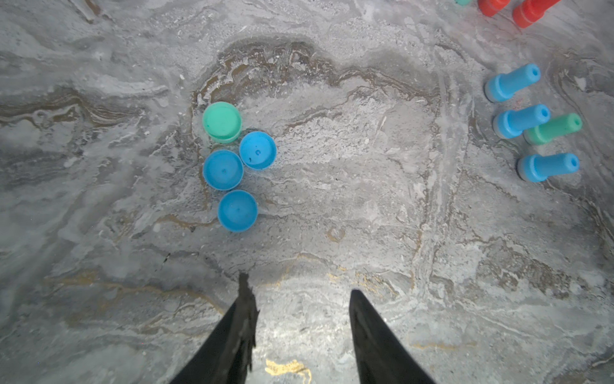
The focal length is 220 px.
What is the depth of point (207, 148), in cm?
15.3
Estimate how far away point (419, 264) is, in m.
0.181
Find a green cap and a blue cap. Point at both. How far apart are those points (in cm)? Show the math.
Green cap: pixel (220, 116), depth: about 15.4 cm
Blue cap: pixel (222, 167), depth: about 14.9 cm
Offset in the image plane: about 3.4 cm
Depth offset = 15.4 - 14.9 = 0.5 cm
Total distance = sqrt(offset in the image plane^2 + depth offset^2) = sqrt(3.4^2 + 0.5^2) = 3.4 cm
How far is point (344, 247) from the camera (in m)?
0.168
